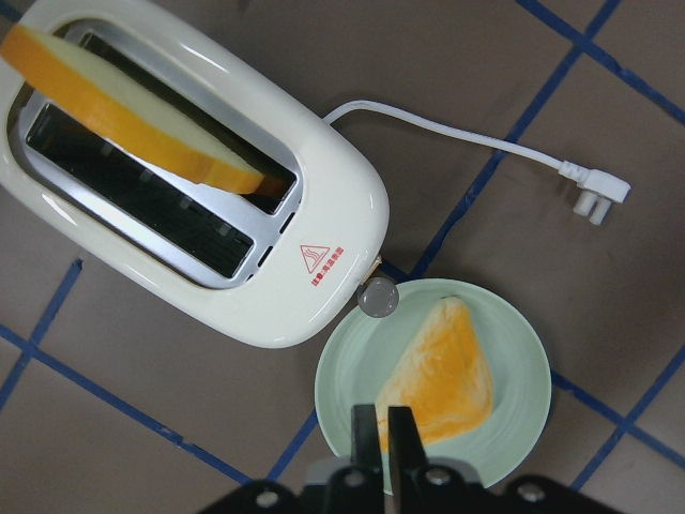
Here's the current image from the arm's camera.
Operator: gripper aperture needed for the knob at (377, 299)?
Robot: 2.4 centimetres.
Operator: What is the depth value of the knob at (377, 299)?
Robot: 28.5 centimetres.
